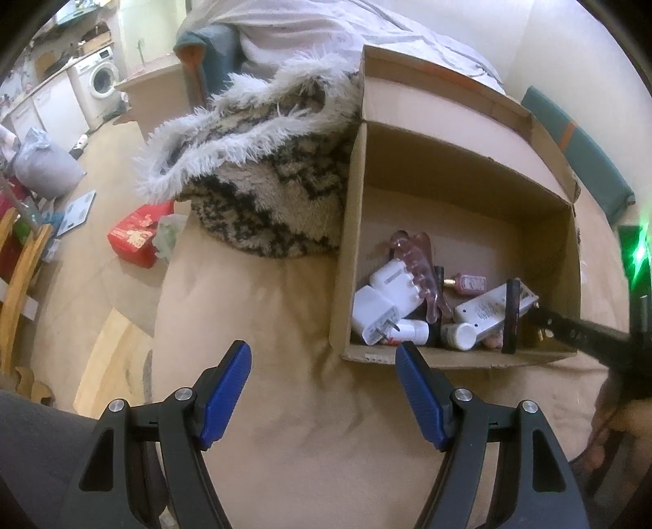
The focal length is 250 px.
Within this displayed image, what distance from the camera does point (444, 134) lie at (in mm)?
180

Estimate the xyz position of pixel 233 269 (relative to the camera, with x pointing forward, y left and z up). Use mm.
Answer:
(262, 98, 8)

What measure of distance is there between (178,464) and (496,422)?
9.5 centimetres

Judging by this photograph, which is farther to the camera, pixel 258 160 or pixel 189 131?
pixel 189 131

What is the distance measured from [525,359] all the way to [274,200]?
294 mm

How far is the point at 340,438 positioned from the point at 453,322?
168 mm

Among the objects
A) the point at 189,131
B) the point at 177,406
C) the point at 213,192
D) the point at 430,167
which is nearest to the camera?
the point at 177,406

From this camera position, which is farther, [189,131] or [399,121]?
[189,131]

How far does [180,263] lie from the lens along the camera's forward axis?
265mm

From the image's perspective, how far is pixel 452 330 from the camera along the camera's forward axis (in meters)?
0.216

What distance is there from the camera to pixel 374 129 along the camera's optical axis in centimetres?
17.8

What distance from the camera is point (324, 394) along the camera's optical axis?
0.210m

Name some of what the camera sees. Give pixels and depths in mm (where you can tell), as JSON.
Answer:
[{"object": "wooden chair", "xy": [20, 277]}, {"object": "open cardboard box", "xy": [350, 228]}, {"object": "grey bag", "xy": [45, 167]}, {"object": "white charger", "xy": [372, 313], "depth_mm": 212}, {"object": "teal cushion", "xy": [578, 159]}, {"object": "red packet", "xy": [136, 236], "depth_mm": 680}]

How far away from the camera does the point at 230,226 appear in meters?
0.260

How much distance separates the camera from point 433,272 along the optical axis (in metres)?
0.240

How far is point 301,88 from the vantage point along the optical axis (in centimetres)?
21.8

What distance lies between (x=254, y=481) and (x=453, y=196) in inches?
14.32

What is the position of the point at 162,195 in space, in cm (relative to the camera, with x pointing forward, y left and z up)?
(24.0, 18.9, 9.6)
